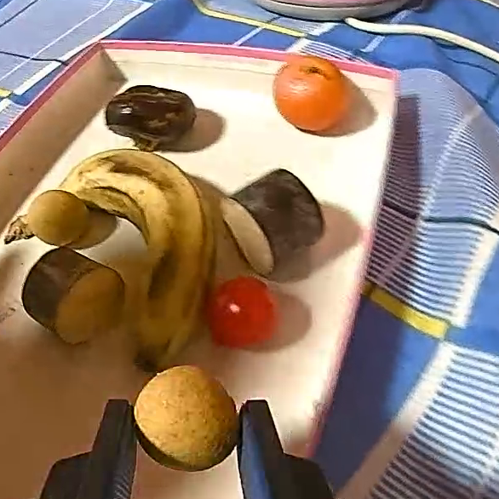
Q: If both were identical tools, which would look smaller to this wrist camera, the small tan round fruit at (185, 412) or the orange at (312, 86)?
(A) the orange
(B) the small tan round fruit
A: A
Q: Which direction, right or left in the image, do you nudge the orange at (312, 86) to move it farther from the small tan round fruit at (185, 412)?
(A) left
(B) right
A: B
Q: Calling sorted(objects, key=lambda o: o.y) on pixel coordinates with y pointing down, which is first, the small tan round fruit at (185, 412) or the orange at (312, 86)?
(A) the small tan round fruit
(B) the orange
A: B
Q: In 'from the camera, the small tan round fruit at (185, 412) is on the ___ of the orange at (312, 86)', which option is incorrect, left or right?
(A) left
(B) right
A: B
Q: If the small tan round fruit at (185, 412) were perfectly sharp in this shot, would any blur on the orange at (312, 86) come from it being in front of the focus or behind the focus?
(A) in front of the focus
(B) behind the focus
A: B
